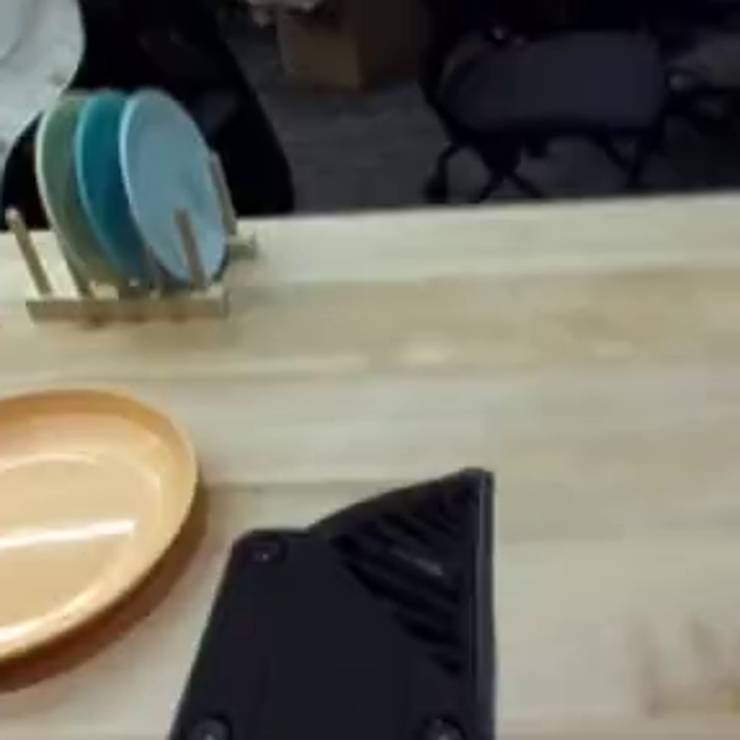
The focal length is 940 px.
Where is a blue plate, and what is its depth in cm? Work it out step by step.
Position in the image: (101, 189)
Opposite edges: (95, 94), (117, 270)
Apparent size = sqrt((117 - 95)^2 + (270 - 94)^2) = 177 px
Real size: about 10.6 cm
Depth = focal length * real size / apparent size = 940 * 10.6 / 177 = 56.3 cm
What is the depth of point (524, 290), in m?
0.568
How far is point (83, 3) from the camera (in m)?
1.176
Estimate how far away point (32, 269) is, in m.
0.582
